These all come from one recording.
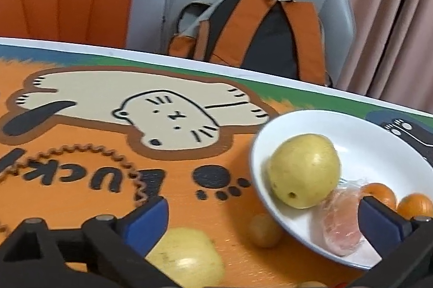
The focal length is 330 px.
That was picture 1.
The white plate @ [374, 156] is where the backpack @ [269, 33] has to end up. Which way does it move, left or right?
Right
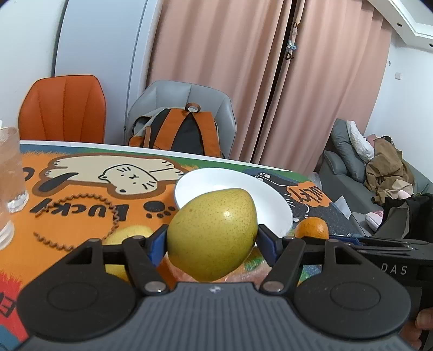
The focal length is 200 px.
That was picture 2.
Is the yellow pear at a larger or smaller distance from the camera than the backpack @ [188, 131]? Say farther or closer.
Closer
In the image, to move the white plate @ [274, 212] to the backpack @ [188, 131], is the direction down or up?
Up
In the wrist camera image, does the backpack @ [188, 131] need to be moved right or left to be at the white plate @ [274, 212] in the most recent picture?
Right
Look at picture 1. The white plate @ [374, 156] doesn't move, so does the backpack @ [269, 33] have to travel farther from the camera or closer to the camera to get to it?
Closer
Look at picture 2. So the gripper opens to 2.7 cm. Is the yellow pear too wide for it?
Yes
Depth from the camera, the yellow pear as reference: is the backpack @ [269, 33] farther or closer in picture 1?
Farther
